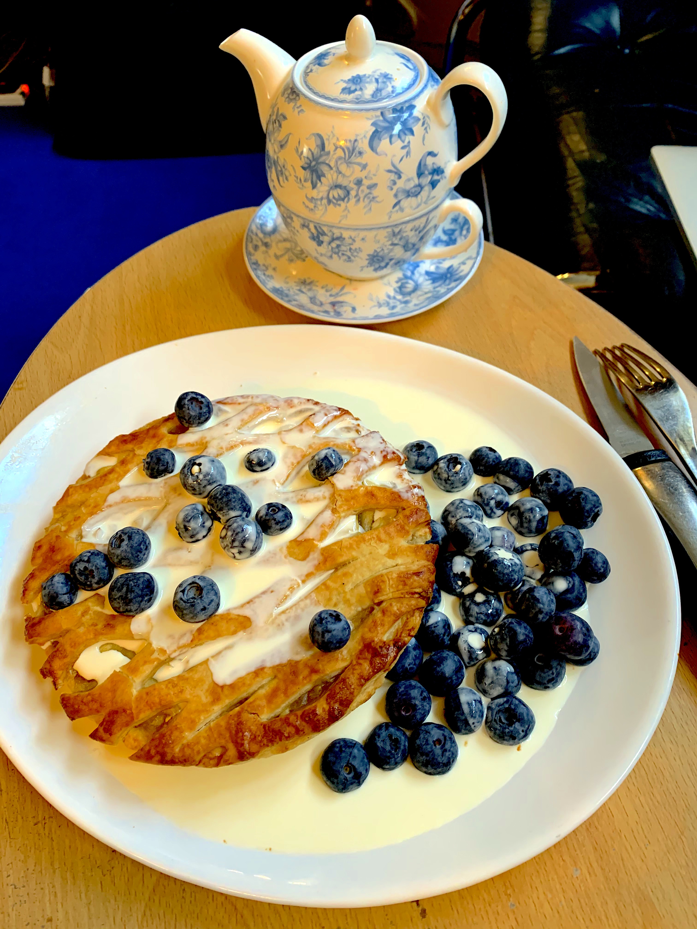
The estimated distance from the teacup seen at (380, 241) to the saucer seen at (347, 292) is 0.045 m.
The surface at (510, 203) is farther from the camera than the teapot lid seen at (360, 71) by 0.243 m.
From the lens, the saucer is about 0.486 m away.
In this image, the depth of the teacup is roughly 0.449 m.
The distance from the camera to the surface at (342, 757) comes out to 0.340 m.
